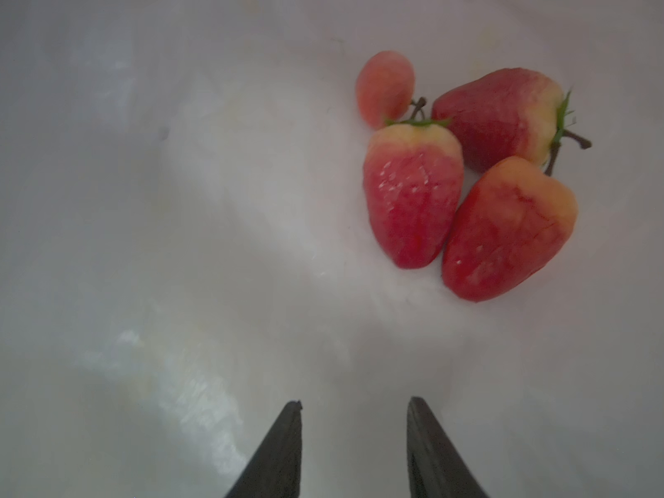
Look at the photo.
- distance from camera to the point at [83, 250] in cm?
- 17.0cm
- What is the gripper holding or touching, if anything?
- Nothing.
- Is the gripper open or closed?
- It is open.
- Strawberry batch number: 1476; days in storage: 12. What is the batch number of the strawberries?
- The batch number of the strawberries is 1476.
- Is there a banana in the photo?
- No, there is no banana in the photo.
